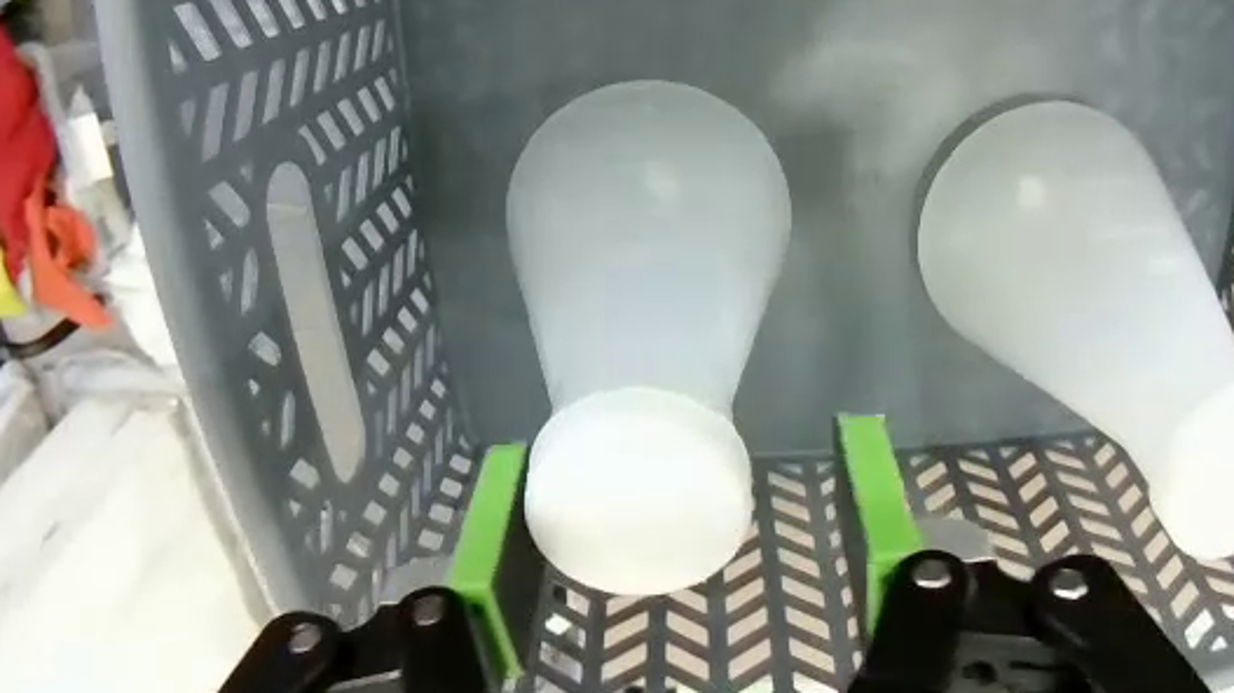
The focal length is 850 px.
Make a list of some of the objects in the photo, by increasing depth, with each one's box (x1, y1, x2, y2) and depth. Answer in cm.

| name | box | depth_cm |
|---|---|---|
| white plastic bottle | [506, 82, 791, 595] | 19.6 |
| orange cloth | [23, 185, 112, 330] | 107.2 |

